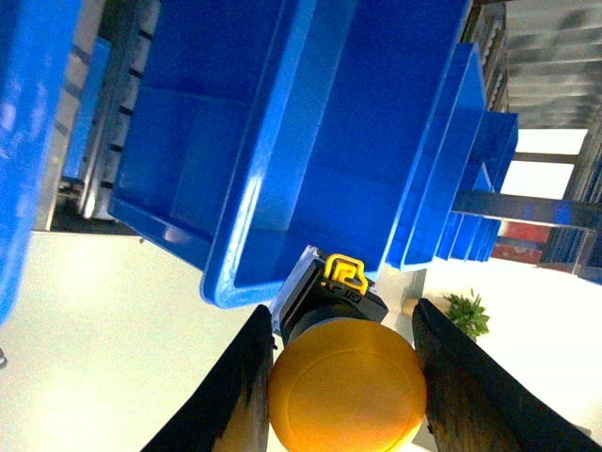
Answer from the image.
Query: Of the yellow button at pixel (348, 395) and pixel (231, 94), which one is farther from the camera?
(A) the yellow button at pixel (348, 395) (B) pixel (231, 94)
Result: (B)
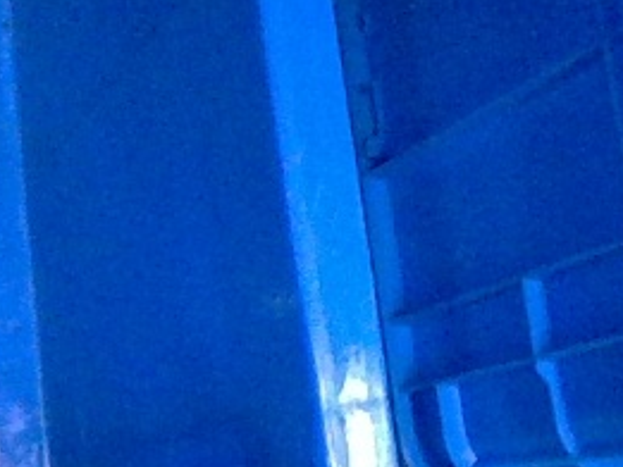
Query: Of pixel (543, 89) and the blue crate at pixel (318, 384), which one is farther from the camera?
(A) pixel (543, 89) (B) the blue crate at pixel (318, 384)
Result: (A)
